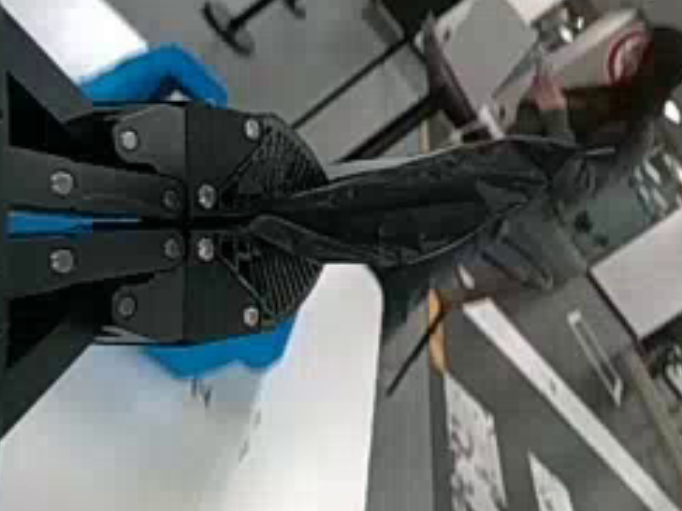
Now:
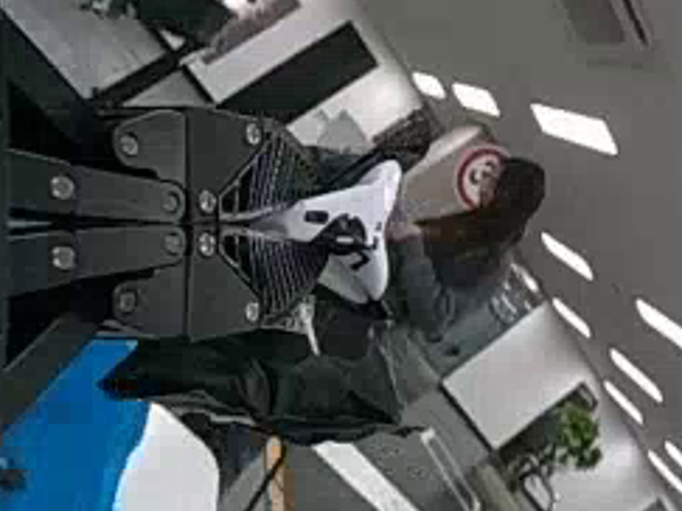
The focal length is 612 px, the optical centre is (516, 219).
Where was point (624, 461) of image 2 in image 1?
out of view
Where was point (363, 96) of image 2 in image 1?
out of view
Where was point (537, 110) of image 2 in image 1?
out of view
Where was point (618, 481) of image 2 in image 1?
out of view
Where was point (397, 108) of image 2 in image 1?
out of view
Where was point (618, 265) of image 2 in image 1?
out of view
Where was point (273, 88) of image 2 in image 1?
out of view
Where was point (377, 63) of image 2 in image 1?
out of view
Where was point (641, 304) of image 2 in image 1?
out of view
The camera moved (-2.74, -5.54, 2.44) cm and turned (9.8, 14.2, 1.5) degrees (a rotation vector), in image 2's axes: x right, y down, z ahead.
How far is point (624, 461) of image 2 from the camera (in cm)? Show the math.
In image 1: out of view, so can't triangulate
Depth ≈ 890.9 cm
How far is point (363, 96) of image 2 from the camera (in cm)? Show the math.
In image 1: out of view, so can't triangulate
Depth ≈ 789.1 cm
